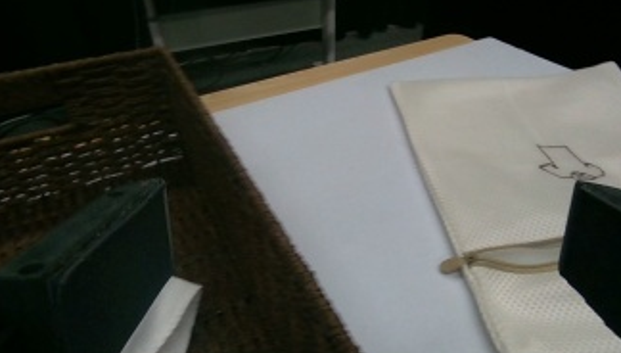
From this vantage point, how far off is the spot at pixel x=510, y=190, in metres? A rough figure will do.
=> 0.37
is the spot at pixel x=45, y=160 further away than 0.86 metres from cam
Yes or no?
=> no
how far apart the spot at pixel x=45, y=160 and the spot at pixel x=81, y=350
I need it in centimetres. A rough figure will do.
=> 35
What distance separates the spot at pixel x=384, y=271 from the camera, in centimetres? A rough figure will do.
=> 31
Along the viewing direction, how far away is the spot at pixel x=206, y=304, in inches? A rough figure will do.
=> 11
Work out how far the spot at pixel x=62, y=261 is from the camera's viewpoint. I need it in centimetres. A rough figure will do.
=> 6
